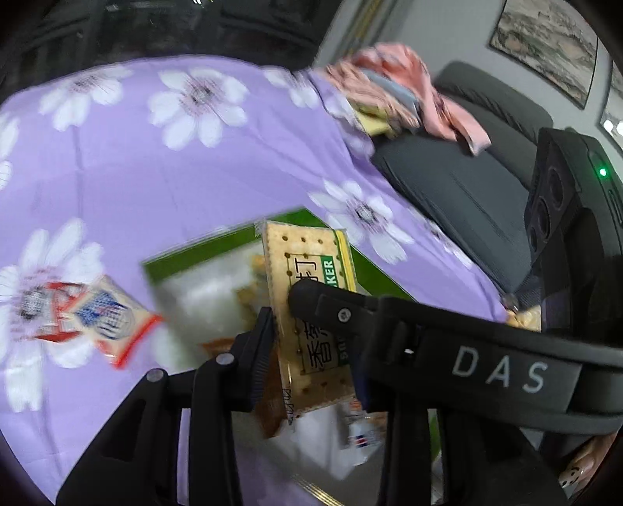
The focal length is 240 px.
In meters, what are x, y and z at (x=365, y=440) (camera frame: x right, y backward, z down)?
(0.050, -0.170, 0.174)

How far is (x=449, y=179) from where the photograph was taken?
2.023 ft

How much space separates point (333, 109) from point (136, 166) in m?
0.51

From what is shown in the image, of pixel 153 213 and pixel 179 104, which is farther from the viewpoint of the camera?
pixel 179 104

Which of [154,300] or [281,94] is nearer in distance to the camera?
[154,300]

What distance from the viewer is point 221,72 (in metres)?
0.42

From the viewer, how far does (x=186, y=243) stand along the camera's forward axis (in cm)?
26.9

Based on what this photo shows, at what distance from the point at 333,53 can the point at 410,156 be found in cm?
85.0

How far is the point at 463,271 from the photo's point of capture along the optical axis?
0.49 m

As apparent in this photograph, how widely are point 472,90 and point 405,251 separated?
2.625ft

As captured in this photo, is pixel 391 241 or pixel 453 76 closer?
pixel 391 241

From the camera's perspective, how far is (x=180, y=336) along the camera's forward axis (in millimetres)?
189

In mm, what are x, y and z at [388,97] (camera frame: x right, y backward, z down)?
(226, -575, -473)

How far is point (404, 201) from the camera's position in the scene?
69.8cm

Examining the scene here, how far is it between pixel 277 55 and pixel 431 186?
1.21 m

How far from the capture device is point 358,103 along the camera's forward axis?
0.57 m

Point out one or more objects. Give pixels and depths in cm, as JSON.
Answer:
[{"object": "dark grey sofa", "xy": [467, 187], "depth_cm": 59.0}, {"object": "purple flowered tablecloth", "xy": [155, 171], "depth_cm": 33.3}, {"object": "green-rimmed white box", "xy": [187, 255], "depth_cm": 18.5}, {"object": "soda cracker packet", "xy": [307, 268], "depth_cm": 12.5}]

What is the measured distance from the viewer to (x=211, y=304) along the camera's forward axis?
226 mm
